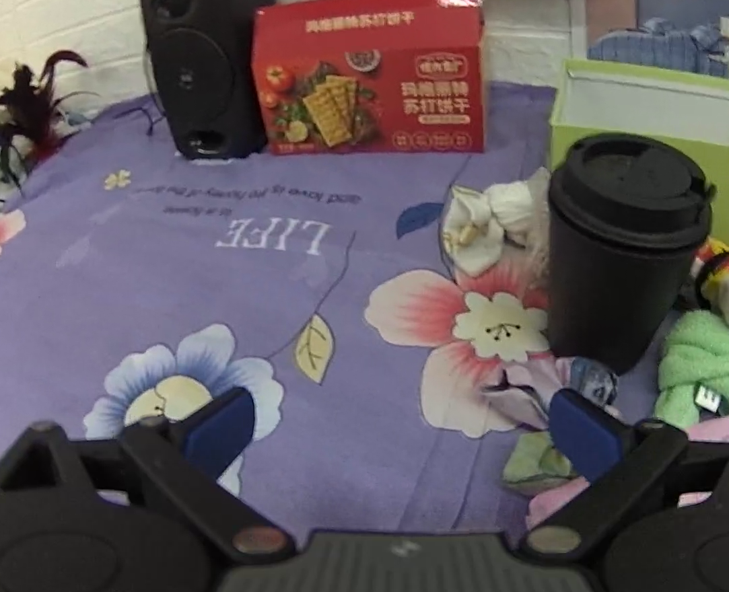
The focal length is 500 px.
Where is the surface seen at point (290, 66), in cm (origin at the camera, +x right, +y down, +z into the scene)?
(-7.7, -22.5, 45.8)

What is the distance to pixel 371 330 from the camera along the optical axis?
0.317 meters

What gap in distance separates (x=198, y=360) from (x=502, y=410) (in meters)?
0.193

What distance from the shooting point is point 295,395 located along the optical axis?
0.285 m

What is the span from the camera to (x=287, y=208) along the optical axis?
433 millimetres

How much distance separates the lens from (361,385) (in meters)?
0.285

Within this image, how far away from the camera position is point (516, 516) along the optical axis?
0.693 ft

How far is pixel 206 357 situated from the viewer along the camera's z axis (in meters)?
0.317

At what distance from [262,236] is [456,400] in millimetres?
222

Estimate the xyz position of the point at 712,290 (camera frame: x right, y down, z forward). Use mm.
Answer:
(196, -1, 234)

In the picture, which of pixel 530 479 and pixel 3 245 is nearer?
pixel 530 479

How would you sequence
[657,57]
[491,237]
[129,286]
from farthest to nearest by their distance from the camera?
[657,57] > [129,286] > [491,237]

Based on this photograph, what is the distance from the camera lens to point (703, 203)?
186 millimetres

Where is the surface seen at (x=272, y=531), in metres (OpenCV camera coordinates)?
(-0.013, 0.033, 0.065)

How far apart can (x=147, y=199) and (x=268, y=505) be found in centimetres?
37.7

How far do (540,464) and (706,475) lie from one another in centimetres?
12.9

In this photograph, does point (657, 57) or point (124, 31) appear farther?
point (124, 31)

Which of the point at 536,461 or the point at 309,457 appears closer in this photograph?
the point at 536,461

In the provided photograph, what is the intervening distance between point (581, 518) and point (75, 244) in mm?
514

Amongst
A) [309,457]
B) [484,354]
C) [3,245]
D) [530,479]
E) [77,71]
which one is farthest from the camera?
[77,71]

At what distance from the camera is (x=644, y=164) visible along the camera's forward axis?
0.210 m

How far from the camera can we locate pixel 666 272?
0.200m

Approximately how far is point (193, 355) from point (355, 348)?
0.358ft
